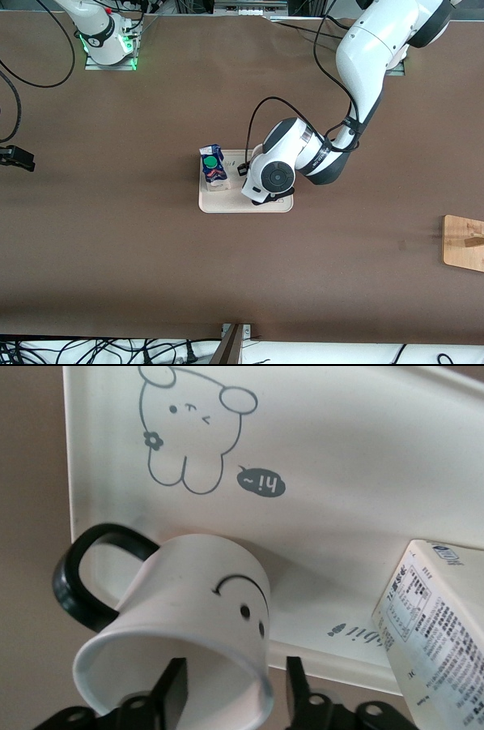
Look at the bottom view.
| planar TCP move to the tray at (335,437) | Right 2.0 in and up 4.9 in. |
| planar TCP move to the white cup at (198,592) | Left 0.7 in and up 1.8 in. |
| planar TCP move to the milk at (456,633) | Right 4.0 in and up 1.1 in. |
| the tray at (335,437) depth along approach from fingertips | 0.4 in. |
